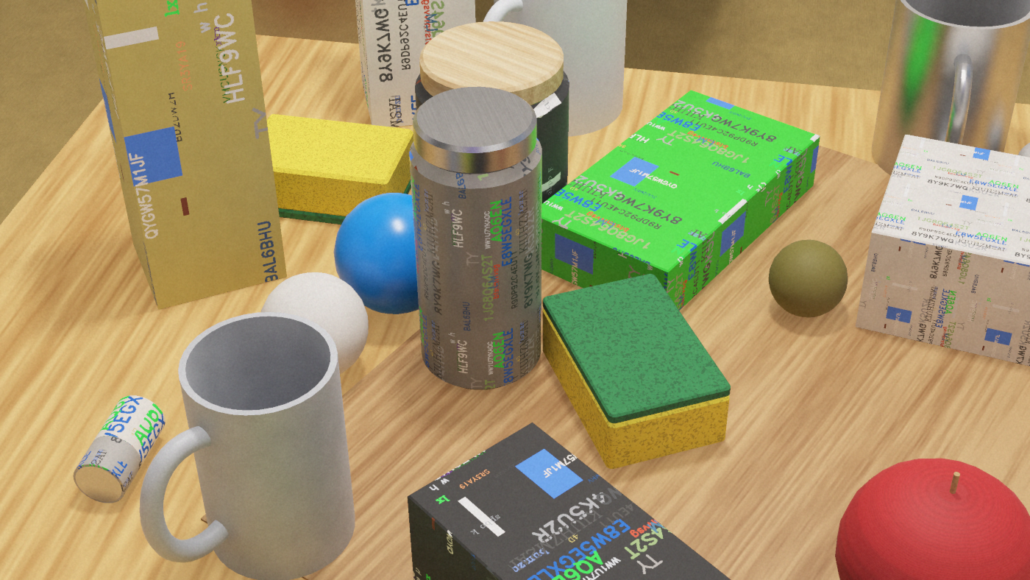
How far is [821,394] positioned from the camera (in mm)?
769

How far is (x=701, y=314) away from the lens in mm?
822

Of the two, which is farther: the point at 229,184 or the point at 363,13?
the point at 363,13

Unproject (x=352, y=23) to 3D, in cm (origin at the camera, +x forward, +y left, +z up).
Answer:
(251.0, 27.6, 45.3)

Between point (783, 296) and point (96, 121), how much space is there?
0.482 metres

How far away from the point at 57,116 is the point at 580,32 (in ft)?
5.074

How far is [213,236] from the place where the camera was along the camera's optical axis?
2.681ft

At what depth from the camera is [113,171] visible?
94.4cm

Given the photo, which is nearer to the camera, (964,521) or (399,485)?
(964,521)

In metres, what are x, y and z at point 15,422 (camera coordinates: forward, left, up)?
(0.759, 0.257, -0.068)

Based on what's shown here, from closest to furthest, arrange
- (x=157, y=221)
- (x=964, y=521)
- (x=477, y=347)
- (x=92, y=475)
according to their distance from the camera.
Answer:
(x=964, y=521) < (x=92, y=475) < (x=477, y=347) < (x=157, y=221)

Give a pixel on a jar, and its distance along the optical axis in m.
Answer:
[477, 235], 0.706 m

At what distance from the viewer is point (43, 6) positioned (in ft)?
8.420

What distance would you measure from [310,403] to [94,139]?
429 millimetres

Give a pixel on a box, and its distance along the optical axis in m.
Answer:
[677, 198], 0.846 m

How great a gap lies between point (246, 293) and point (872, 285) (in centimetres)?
34.9

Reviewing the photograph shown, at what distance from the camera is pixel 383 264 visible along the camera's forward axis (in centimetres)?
78.1

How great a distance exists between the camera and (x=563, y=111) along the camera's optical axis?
837mm

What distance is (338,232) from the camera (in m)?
0.803
